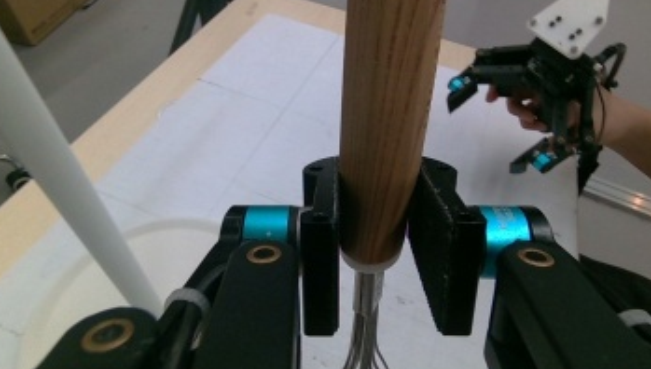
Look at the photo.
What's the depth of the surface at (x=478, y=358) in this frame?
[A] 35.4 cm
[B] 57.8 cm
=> A
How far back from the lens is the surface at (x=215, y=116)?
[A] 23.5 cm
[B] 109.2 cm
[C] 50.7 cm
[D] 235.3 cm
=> C
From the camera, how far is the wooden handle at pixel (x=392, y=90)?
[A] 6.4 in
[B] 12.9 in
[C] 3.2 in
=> C
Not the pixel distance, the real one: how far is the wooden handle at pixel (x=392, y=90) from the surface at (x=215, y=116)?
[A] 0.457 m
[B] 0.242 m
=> A
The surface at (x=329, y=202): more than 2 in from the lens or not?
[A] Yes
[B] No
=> A
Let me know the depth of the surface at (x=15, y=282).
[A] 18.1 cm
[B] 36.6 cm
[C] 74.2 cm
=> B
